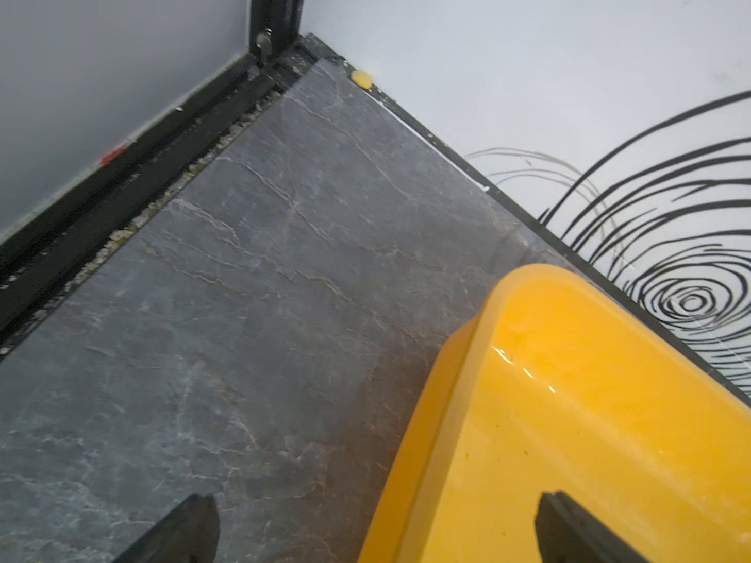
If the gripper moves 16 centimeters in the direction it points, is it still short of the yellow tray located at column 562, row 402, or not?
No
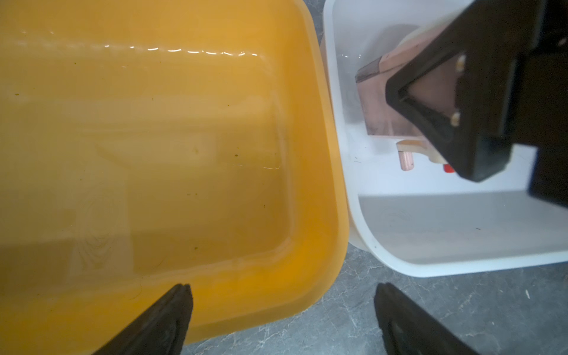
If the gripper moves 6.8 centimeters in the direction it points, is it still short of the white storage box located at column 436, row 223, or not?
Yes
